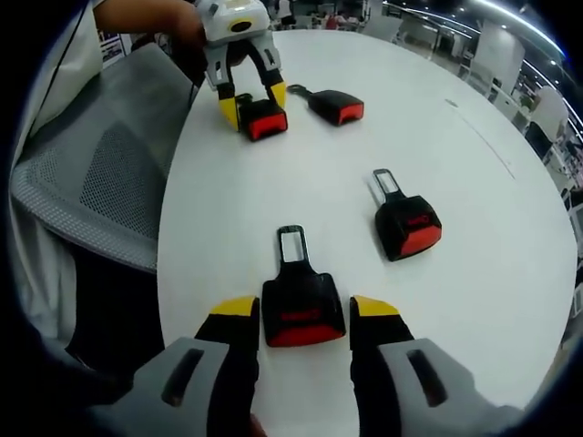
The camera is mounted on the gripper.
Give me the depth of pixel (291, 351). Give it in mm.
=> Estimated at 117 mm.
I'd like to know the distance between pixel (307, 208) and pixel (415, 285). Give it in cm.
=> Straight line: 12.3 cm.
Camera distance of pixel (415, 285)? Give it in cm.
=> Pixel (415, 285) sits about 13.9 cm away.
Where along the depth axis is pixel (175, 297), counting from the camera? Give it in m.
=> Estimated at 0.135 m.
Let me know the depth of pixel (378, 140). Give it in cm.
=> I'd say 23.7 cm.
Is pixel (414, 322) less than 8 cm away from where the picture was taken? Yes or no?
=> No.
